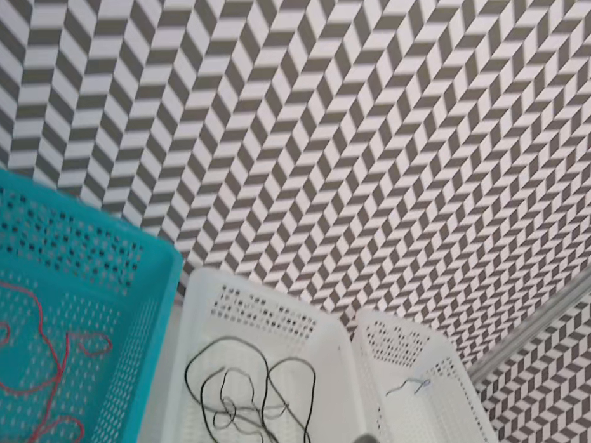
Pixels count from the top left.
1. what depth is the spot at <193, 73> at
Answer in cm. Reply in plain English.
In this image, the depth of the spot at <193, 73> is roughly 57.8 cm.
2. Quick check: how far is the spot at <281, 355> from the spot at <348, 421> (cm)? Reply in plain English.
Between the spot at <281, 355> and the spot at <348, 421>, the distance is 17.6 cm.
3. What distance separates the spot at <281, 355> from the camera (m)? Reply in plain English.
The range from the camera to the spot at <281, 355> is 0.733 m.
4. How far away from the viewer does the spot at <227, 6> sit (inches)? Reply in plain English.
Seen from the camera, the spot at <227, 6> lies at a depth of 21.4 in.
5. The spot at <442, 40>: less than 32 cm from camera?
no
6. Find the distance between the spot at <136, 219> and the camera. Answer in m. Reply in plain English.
The distance from the camera to the spot at <136, 219> is 0.660 m.
